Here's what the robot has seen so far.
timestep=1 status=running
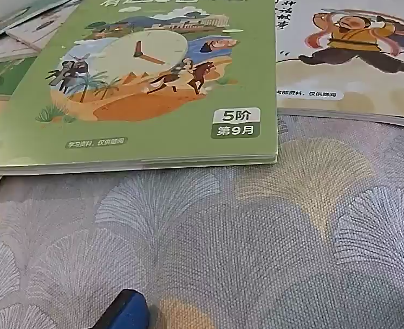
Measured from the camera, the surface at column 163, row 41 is 206mm away.
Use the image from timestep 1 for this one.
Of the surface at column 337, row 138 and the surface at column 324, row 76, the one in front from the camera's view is the surface at column 337, row 138.
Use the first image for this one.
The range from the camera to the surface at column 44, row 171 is 154mm.
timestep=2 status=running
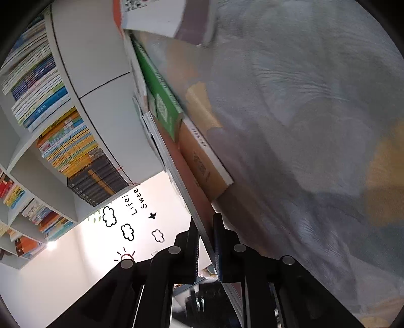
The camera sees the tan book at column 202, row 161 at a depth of 159mm.
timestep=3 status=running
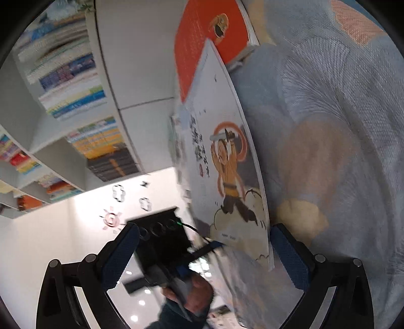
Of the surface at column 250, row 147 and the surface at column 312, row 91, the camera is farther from the surface at column 250, row 147.
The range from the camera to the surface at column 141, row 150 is 651mm.
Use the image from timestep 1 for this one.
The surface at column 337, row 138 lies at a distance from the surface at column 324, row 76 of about 48mm.
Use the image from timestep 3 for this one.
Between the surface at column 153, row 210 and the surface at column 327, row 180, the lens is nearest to the surface at column 327, row 180.
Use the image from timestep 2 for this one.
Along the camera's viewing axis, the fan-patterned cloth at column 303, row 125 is 61mm out.
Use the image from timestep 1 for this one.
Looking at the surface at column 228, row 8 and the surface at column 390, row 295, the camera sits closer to the surface at column 390, row 295.
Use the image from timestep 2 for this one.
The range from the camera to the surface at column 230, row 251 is 80mm.
